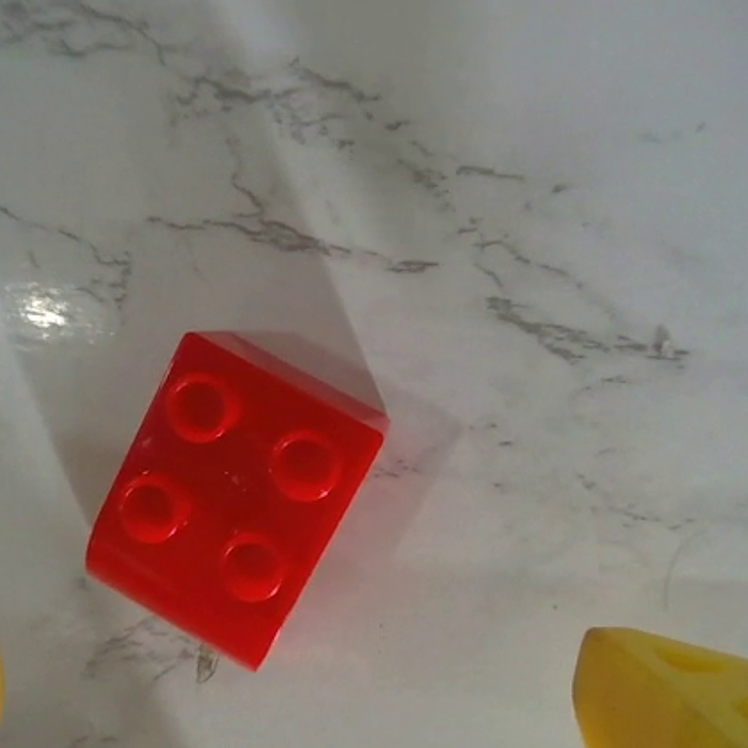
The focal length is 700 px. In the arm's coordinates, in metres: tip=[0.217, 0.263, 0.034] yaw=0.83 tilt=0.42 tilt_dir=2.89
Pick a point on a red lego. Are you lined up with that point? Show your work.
Red lego: pixel (252, 456)
Spot straight below the gripper: (320, 598)
Gap right in the image: about -0.006 m
Gap up in the image: about 0.027 m
Image right, in the arm's axes = (cos(yaw), sin(yaw)) = (cos(0.83), sin(0.83)) = (0.675, 0.738)
Image up, in the arm's axes = (-sin(yaw), cos(yaw)) = (-0.738, 0.675)
Move = gap right * image right + gap up * image up = -0.006 * (0.675, 0.738) + 0.027 * (-0.738, 0.675) = (-0.024, 0.014) m
Target = tip + move = (0.217, 0.263) + (-0.024, 0.014) = (0.193, 0.277) m
Distance to move = sqrt((-0.024)^2 + 0.014^2) = 0.028 m
Lined up (within 0.02 m)? 0.028 >= 0.02, so no
